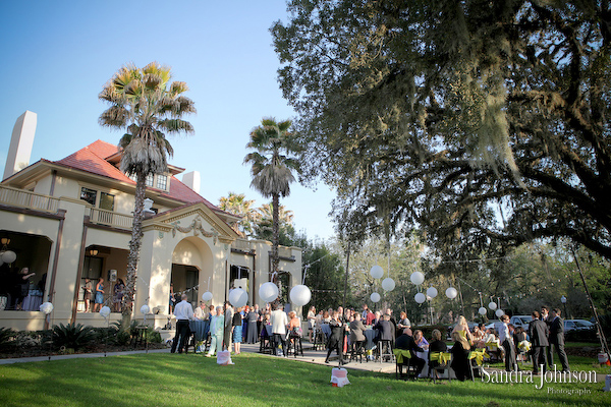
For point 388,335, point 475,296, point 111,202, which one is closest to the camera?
point 388,335

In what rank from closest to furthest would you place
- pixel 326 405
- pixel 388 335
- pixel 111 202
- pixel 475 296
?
1. pixel 326 405
2. pixel 388 335
3. pixel 111 202
4. pixel 475 296

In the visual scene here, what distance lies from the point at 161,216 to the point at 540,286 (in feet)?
128

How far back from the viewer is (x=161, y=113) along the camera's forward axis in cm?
1706

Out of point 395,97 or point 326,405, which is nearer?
point 326,405

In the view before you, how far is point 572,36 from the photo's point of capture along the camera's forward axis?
32.5ft

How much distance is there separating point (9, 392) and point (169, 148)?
12.6m

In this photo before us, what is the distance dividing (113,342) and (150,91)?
33.3ft

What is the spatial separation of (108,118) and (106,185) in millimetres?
5078

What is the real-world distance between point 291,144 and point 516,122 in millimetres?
6664

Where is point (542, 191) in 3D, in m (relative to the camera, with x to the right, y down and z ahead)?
(7.36, -0.36, 11.98)

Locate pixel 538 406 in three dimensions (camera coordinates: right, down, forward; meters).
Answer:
(3.60, 3.14, 5.96)

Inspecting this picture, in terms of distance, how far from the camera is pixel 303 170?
13469mm

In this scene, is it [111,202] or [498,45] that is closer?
[498,45]

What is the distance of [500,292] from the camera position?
41.1m

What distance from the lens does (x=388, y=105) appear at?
955 cm

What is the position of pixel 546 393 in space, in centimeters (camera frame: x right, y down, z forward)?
(442, 349, 708)

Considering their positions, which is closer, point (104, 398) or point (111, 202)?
point (104, 398)

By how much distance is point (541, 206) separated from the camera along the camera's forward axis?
14.4 metres

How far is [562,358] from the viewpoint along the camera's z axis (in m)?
9.68

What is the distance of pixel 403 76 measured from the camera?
30.7ft

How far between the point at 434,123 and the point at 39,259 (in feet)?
63.7

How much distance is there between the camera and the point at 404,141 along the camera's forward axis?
1023 centimetres
